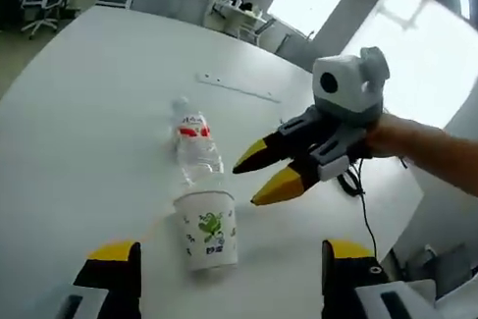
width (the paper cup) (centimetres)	5.9
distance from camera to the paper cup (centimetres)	20.5
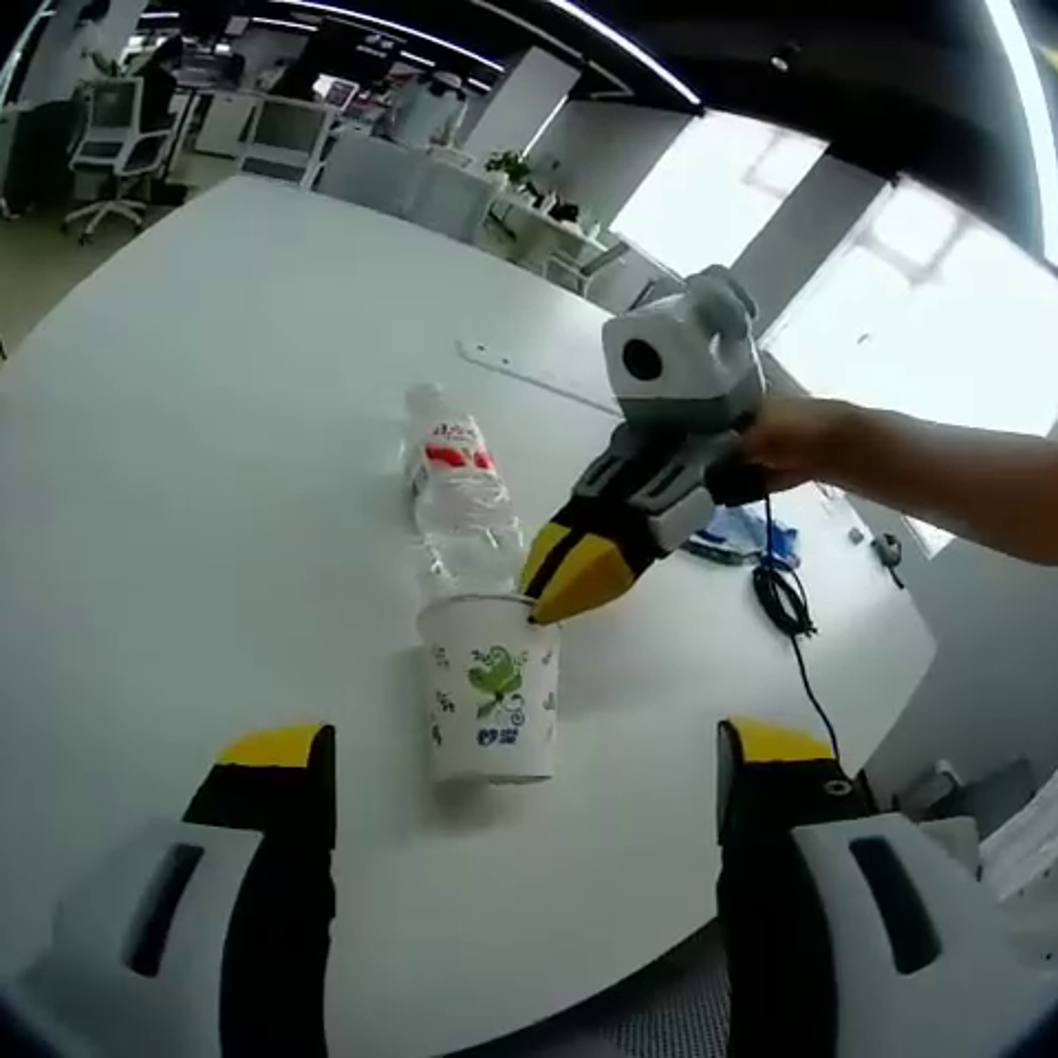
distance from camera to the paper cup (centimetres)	19.1
